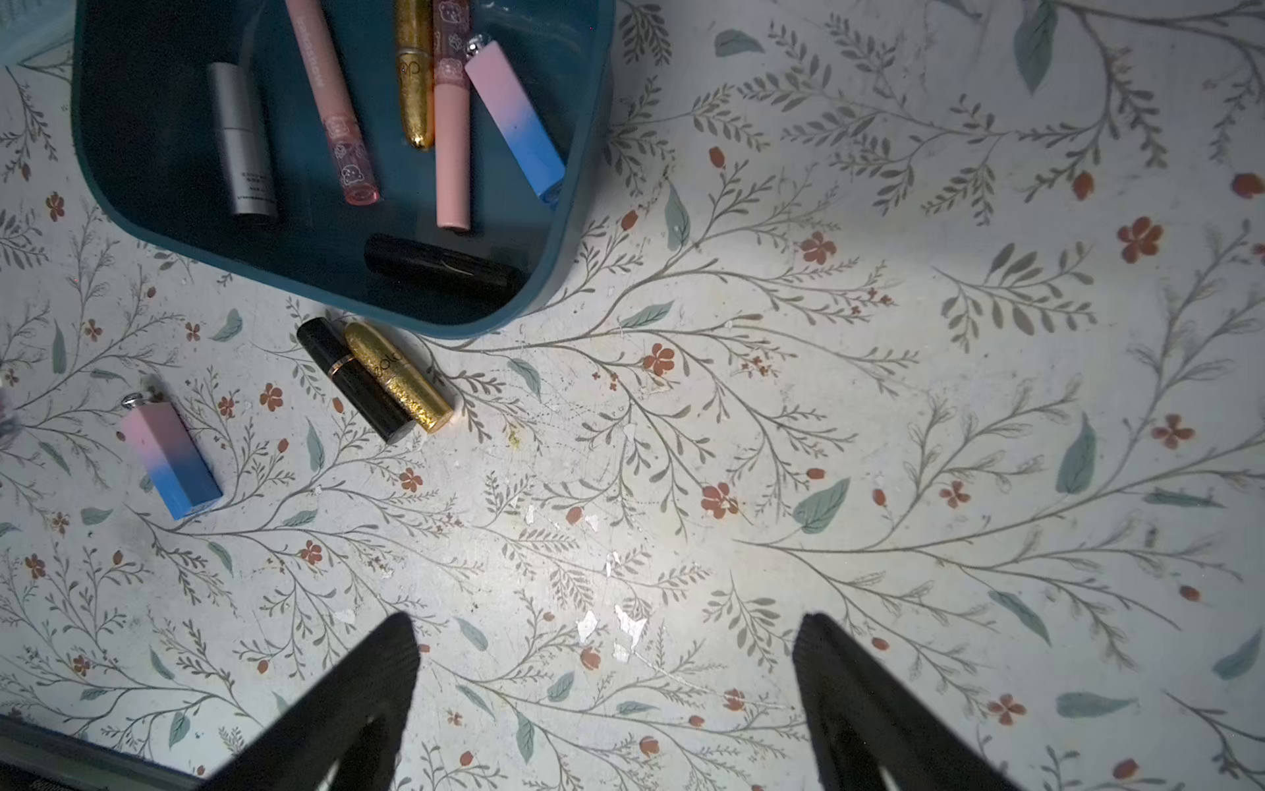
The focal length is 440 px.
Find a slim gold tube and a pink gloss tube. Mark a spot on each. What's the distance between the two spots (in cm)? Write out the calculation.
Slim gold tube: at (371, 347), depth ≈ 24.3 cm
Pink gloss tube: at (327, 80), depth ≈ 22.9 cm
Gap in the image plane ≈ 12.8 cm
Depth gap = 24.3 - 22.9 = 1.4 cm
Distance = sqrt(gap in the image plane^2 + depth gap^2) = sqrt(12.8^2 + 1.4^2) = 12.9 cm
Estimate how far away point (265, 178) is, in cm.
24.4
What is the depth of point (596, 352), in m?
0.239
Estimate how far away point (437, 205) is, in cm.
22.6
